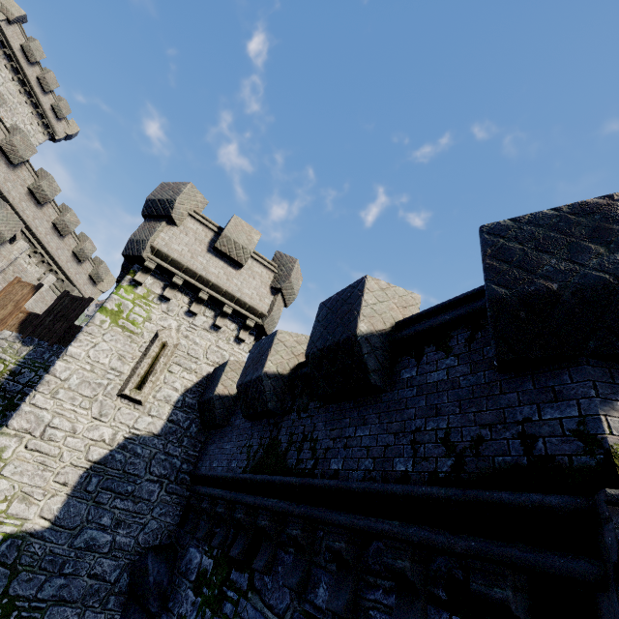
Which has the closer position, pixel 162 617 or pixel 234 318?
pixel 162 617

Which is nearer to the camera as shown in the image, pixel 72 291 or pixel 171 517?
pixel 171 517

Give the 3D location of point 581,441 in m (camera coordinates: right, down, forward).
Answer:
(2.18, 1.06, 2.48)

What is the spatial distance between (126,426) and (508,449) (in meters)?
9.37

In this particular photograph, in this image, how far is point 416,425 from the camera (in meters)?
3.80

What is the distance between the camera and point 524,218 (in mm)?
3719

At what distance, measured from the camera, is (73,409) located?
8195 millimetres

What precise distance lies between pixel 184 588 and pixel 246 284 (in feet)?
29.6

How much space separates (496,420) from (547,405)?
1.54 ft

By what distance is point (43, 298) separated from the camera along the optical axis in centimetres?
1997

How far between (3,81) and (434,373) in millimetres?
44816

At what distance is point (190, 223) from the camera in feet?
38.7

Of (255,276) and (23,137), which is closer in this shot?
(255,276)

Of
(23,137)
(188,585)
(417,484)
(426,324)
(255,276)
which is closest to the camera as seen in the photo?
(417,484)

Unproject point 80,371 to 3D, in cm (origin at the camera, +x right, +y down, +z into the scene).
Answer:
(-635, 173, 859)

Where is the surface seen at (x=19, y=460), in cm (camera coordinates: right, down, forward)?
(-683, 357, 729)

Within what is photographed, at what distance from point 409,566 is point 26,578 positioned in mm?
8602

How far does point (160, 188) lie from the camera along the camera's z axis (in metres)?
11.9

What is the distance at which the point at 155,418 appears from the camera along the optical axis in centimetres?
923

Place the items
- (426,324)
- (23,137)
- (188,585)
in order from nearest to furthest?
(426,324) < (188,585) < (23,137)

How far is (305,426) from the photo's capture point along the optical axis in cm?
571

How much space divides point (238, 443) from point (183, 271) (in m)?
6.39

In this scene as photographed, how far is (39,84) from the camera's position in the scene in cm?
3139
